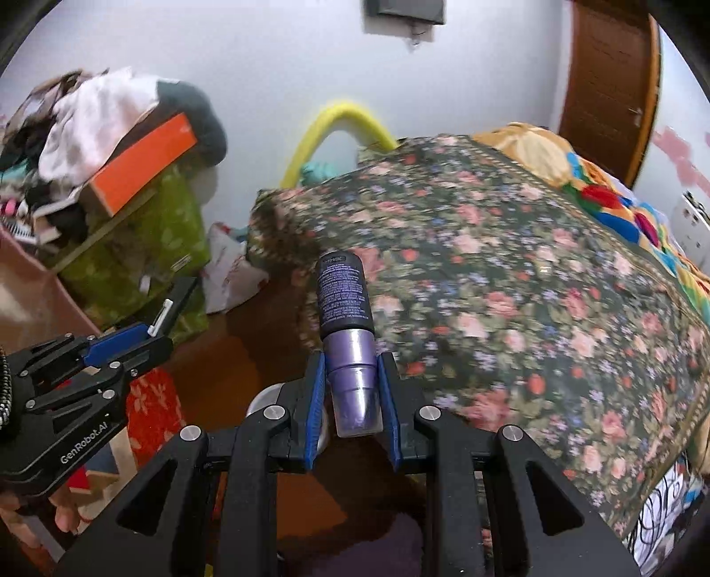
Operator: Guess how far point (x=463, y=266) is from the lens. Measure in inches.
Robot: 16.1
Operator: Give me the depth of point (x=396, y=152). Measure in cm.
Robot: 64.1
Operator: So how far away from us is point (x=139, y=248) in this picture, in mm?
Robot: 535
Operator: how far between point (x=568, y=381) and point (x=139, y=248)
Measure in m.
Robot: 0.890
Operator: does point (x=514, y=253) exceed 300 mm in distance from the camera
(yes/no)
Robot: Yes
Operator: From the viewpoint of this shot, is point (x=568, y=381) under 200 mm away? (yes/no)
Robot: No
